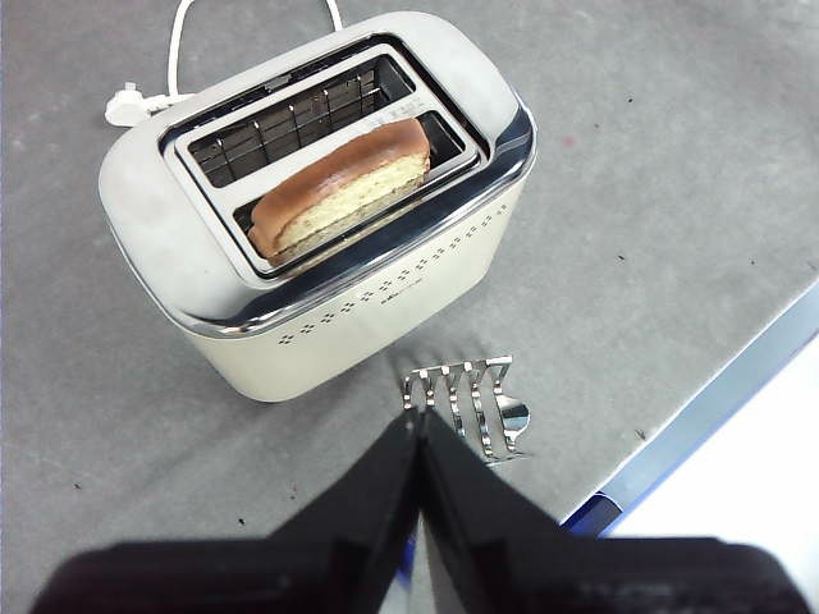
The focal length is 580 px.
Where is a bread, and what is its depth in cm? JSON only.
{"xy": [381, 165], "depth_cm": 30.4}
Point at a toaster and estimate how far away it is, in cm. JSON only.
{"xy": [283, 326], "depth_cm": 31.3}
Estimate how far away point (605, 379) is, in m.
0.496
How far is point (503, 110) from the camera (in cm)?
36.1
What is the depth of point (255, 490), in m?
0.441
